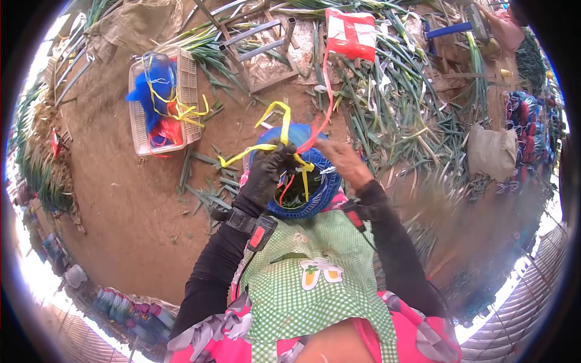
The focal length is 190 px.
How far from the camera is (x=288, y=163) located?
1.186 ft

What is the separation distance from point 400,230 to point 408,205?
132.6 centimetres

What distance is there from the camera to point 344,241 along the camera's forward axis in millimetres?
521

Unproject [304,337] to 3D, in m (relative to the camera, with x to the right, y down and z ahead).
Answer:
(0.015, 0.168, 0.146)

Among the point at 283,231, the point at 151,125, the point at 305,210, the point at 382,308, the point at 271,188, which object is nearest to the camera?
the point at 382,308

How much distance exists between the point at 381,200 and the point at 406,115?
106.7 cm

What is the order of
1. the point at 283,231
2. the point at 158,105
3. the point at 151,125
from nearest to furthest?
the point at 283,231 < the point at 158,105 < the point at 151,125

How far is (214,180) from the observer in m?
1.189

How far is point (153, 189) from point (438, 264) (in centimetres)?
331.1

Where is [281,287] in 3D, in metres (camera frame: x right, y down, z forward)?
(-0.012, 0.154, 0.236)

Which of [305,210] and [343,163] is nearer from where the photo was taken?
[343,163]

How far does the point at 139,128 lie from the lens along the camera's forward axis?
2.808 ft

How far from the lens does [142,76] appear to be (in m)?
0.636

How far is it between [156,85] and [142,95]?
0.131m

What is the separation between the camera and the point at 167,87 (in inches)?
29.55

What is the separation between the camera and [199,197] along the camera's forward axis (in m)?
1.214

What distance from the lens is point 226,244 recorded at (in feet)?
0.992

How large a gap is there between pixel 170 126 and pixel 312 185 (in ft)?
3.036

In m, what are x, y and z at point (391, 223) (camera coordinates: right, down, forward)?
(0.185, 0.079, 0.300)

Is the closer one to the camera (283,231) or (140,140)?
(283,231)

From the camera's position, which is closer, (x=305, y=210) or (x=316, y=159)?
(x=316, y=159)

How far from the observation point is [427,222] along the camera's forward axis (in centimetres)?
141.6

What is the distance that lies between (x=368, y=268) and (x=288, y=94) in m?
0.956
